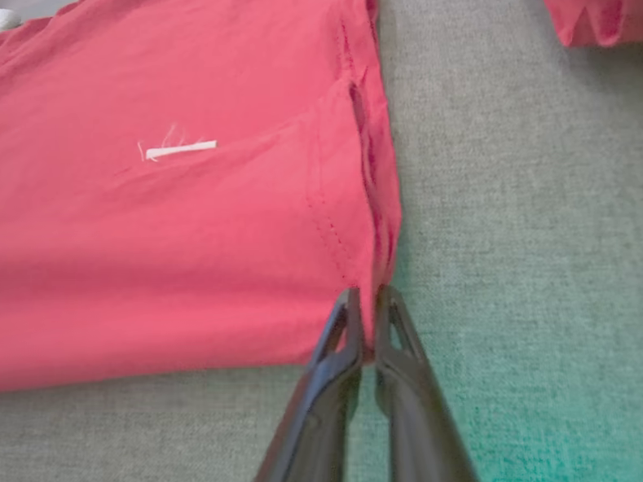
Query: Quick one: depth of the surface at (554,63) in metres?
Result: 0.139 meters.
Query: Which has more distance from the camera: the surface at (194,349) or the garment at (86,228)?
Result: The garment at (86,228).
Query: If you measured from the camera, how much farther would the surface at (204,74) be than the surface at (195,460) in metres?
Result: 0.077 meters.
